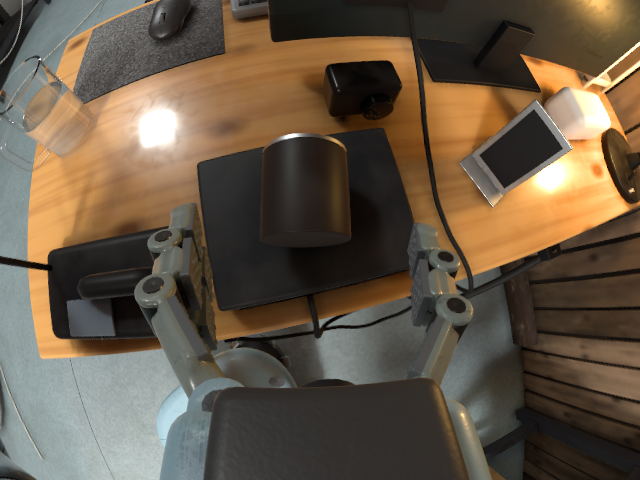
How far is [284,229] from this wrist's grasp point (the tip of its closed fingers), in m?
0.048

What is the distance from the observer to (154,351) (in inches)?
36.82

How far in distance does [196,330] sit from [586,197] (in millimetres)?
552

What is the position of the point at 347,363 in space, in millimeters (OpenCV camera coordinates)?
(100, 449, 982)

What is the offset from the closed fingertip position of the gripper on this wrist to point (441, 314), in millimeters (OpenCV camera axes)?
(49, 26, -53)

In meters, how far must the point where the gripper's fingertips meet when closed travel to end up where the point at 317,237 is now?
0.063

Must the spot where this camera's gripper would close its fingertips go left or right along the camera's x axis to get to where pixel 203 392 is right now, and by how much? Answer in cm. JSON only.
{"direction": "left", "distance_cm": 2.0}

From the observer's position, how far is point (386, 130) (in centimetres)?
31.7

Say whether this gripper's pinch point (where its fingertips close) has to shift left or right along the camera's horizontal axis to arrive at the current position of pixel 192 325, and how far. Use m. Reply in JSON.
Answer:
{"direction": "left", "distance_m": 0.029}

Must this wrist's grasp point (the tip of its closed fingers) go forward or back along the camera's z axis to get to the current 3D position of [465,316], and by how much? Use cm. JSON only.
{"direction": "back", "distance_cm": 5.5}

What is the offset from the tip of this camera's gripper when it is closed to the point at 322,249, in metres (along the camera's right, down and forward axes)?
(0.008, 0.008, 0.112)

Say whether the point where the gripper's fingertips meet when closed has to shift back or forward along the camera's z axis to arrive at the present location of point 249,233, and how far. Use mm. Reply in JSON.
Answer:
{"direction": "forward", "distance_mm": 110}

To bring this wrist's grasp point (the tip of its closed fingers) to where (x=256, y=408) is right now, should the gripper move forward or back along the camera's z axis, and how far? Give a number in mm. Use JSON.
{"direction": "back", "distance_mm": 115}

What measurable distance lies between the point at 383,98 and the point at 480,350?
3.729ft

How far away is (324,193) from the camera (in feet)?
0.638

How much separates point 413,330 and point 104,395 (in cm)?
133.4

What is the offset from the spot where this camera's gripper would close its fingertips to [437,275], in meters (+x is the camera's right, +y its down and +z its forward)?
(0.054, 0.014, -0.035)

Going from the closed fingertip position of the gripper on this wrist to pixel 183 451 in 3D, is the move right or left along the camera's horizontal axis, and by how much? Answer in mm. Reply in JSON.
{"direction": "left", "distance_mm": 20}

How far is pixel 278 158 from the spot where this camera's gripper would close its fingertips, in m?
0.084

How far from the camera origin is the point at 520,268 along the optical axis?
15.82 inches
